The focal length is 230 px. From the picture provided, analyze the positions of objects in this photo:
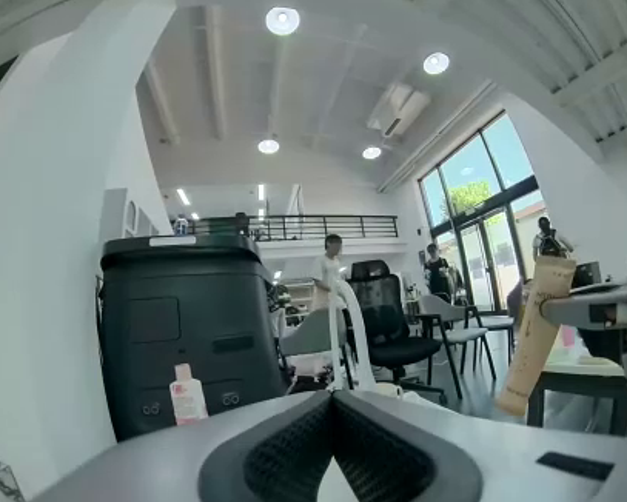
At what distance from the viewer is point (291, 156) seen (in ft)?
20.86

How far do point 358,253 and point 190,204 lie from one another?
4.77 meters

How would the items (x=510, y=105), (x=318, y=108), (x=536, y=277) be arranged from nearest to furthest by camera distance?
(x=536, y=277) → (x=510, y=105) → (x=318, y=108)

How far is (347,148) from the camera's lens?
6565mm

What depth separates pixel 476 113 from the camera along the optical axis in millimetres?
4075

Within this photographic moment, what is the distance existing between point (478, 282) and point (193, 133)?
8.14 meters

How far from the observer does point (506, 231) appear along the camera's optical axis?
4.12 m

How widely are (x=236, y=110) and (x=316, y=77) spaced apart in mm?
2106

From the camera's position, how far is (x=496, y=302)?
13.914ft

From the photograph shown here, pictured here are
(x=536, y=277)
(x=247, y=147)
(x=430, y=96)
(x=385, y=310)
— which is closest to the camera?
(x=536, y=277)

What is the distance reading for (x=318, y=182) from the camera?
654.1cm

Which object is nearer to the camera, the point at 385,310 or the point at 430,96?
the point at 385,310

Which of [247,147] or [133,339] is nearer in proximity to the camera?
[133,339]

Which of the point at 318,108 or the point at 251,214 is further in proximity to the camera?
the point at 251,214

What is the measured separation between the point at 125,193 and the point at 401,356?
2.37m

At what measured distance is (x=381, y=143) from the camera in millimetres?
6229

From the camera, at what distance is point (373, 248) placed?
21.687ft

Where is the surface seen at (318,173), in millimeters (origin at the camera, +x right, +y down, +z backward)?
(117, -2213, -6533)

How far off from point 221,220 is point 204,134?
2457 millimetres

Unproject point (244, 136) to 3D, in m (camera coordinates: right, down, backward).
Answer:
(-1.892, -3.153, -6.062)

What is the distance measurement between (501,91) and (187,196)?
25.183 ft

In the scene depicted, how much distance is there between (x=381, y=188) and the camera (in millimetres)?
6855

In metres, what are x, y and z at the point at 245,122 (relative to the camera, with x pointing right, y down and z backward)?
(-1.778, -3.388, -5.742)
